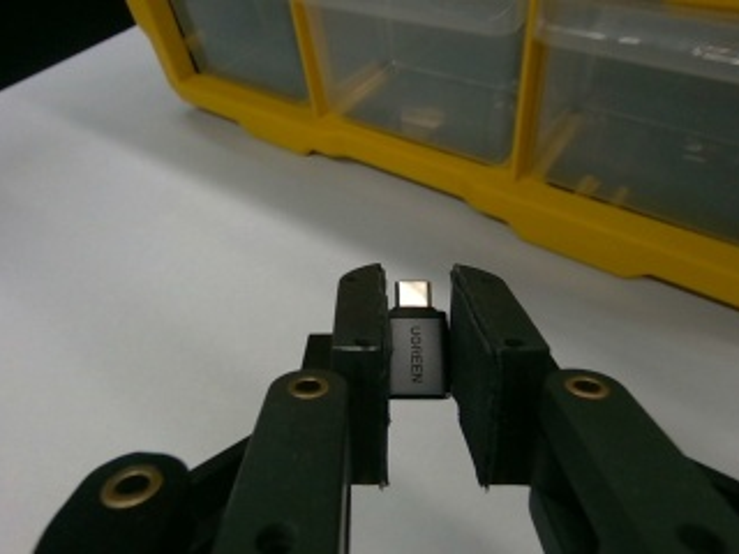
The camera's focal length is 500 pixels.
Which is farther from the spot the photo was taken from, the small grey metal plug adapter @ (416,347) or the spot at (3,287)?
The spot at (3,287) is further away.
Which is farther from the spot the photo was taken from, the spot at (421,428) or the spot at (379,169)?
The spot at (379,169) is further away.
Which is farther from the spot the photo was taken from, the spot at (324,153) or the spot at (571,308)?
The spot at (324,153) is further away.
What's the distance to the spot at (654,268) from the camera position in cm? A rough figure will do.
20 cm.
